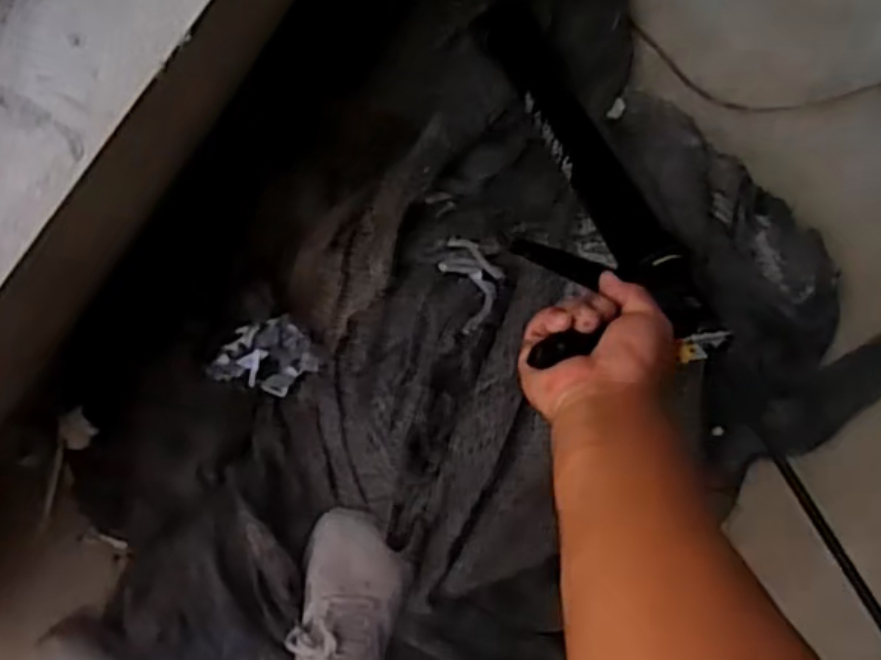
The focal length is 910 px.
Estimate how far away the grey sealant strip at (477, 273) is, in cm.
98.2
